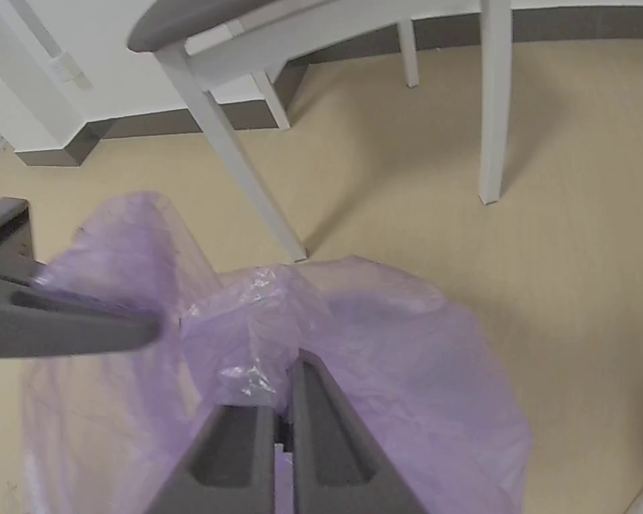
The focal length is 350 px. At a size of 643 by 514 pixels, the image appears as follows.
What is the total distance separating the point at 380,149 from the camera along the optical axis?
67.3 cm

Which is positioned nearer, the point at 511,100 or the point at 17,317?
the point at 17,317

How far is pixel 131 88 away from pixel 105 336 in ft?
3.213

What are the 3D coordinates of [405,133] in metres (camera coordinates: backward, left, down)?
(-0.672, -0.177, -0.244)

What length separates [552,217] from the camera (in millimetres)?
498

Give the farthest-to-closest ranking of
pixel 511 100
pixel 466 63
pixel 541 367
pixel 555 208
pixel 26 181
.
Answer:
pixel 26 181, pixel 466 63, pixel 511 100, pixel 555 208, pixel 541 367

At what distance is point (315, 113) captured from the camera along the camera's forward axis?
79.2 cm

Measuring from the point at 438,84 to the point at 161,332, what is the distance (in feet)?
2.609

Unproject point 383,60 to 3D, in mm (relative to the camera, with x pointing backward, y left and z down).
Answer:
(-820, -178, -509)

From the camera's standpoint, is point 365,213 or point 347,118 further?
point 347,118

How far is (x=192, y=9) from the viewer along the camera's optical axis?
0.228m

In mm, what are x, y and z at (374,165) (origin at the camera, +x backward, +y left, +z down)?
(-659, -105, -175)

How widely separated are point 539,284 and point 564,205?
145mm

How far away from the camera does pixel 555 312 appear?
0.438 metres

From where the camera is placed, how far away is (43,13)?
24.01 inches

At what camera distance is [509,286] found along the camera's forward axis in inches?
18.78

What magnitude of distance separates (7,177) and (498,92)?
1963 mm

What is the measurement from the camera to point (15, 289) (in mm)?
95

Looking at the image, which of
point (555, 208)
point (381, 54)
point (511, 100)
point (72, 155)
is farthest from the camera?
point (72, 155)

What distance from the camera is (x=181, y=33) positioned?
23.7cm

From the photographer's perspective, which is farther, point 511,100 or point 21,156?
point 21,156

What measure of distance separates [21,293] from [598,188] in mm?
692

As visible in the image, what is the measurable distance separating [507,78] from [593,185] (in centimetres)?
28.9
